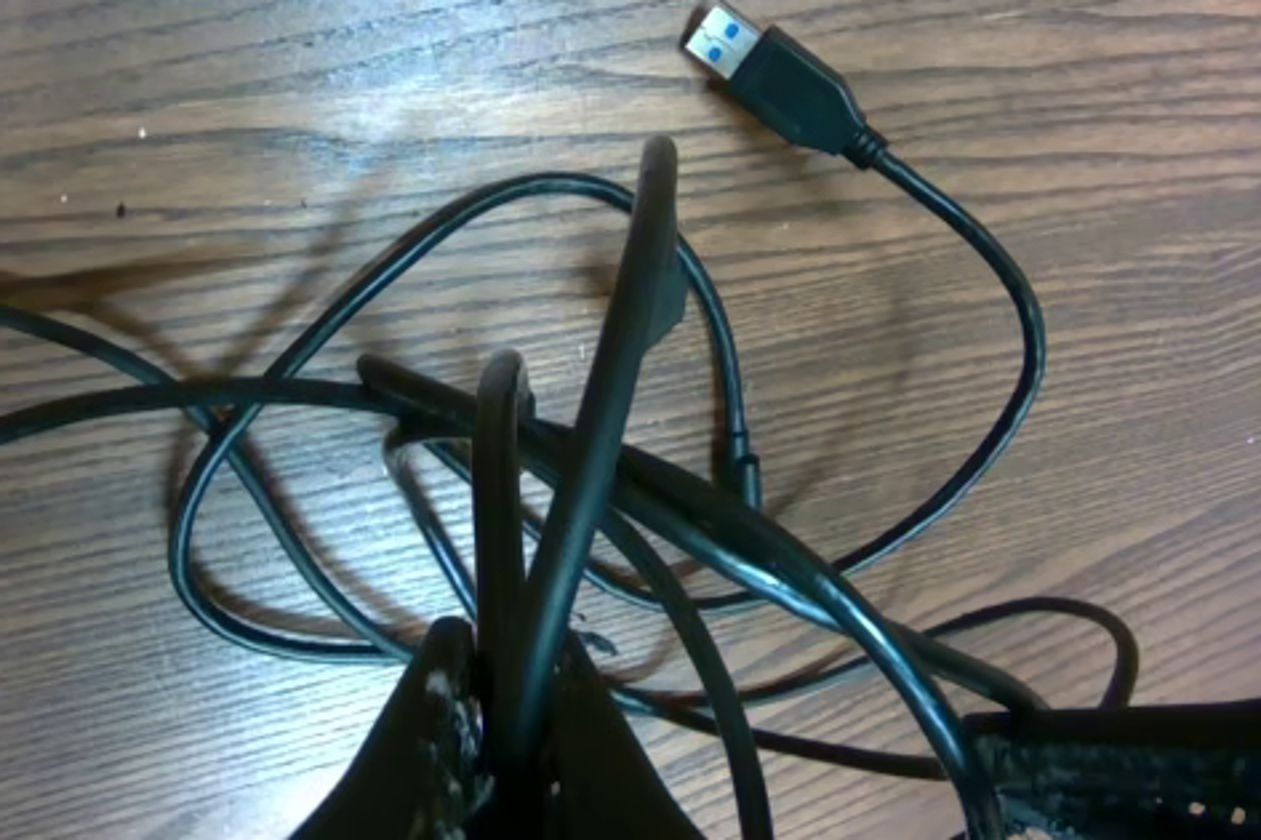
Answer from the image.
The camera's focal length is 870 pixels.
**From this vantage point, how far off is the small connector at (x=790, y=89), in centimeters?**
18.7 centimeters

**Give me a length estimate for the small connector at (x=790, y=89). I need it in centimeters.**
5.1 centimeters

